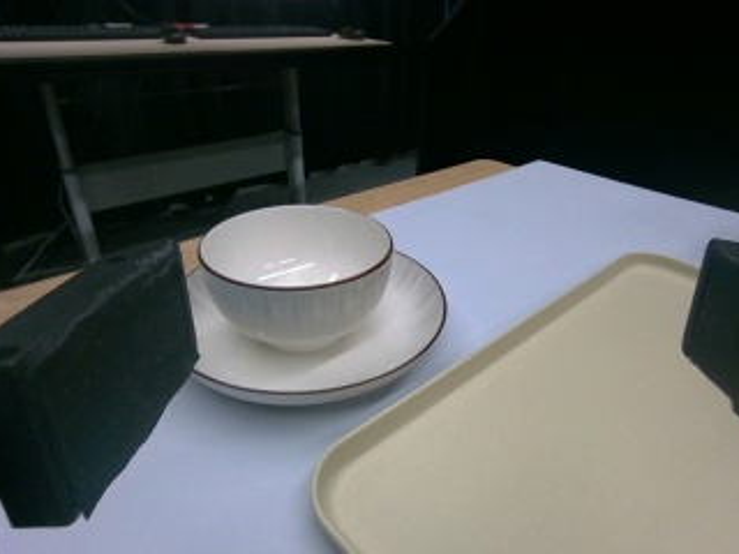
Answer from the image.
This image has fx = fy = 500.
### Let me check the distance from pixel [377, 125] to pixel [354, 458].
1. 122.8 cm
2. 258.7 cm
2

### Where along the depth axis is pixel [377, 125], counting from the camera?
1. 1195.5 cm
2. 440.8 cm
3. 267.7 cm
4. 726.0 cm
3

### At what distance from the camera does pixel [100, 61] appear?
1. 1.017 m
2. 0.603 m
1

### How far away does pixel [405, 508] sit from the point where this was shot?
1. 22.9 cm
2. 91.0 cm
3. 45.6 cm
1

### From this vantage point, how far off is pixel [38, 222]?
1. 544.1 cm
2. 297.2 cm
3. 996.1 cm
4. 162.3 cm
4

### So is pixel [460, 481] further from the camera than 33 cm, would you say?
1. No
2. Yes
1

